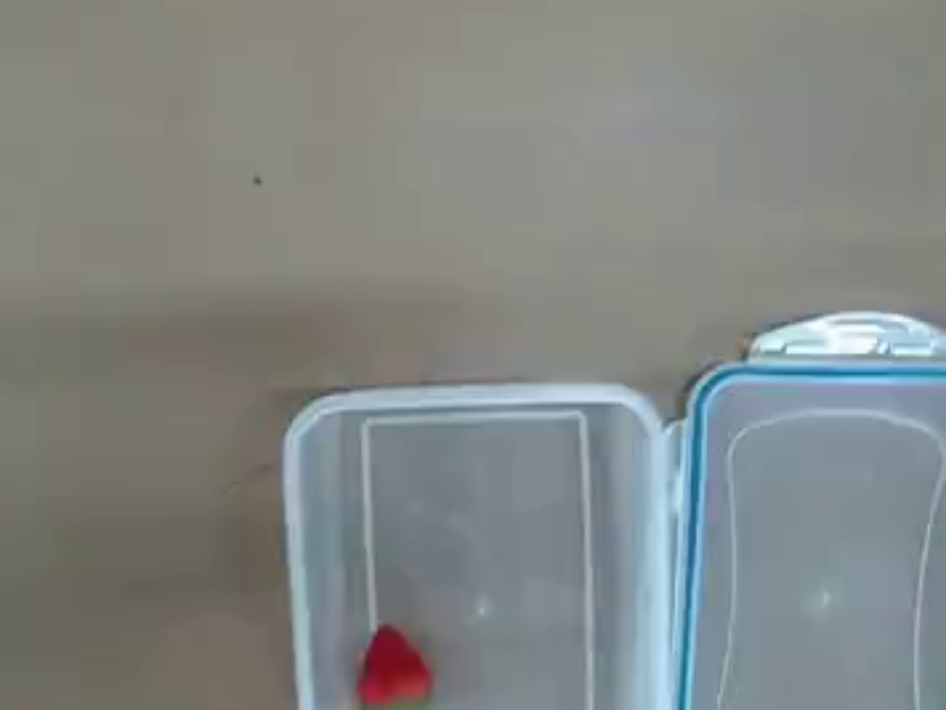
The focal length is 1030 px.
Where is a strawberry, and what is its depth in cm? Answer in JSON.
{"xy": [397, 674], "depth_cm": 41.2}
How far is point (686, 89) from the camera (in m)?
0.389
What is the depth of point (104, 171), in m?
0.386
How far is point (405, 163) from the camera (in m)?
0.390
